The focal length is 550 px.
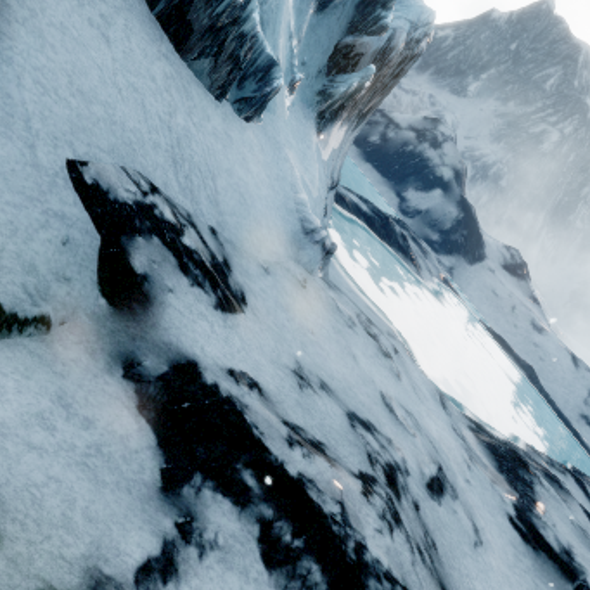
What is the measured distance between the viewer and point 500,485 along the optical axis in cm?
1129

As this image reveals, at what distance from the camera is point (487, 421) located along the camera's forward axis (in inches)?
706

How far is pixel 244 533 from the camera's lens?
13.0 ft

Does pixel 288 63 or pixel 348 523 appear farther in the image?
pixel 288 63

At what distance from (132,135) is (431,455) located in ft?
21.4

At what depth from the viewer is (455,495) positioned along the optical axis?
8887 mm

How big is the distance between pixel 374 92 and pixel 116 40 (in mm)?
11979

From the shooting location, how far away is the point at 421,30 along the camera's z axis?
57.1 ft

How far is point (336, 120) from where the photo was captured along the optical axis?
52.0 feet

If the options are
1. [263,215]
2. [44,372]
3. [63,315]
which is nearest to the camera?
[44,372]

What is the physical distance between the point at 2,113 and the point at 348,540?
4.59 m

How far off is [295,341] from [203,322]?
231 cm

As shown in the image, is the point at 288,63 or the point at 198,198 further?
the point at 288,63

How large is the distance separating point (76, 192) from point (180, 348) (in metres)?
1.70

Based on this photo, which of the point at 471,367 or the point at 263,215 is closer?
the point at 263,215

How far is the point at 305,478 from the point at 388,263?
779 inches

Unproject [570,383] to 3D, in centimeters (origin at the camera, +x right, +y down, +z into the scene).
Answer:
(1752, 590, 3933)

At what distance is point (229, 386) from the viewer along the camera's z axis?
5.00m

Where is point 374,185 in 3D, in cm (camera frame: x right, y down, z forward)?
(535, -765, 4129)

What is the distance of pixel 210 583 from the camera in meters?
3.48

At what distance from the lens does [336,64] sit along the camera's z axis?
14.7 metres

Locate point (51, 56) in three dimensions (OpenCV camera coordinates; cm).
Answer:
(-237, -230, 514)

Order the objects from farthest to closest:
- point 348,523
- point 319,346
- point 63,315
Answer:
point 319,346, point 348,523, point 63,315
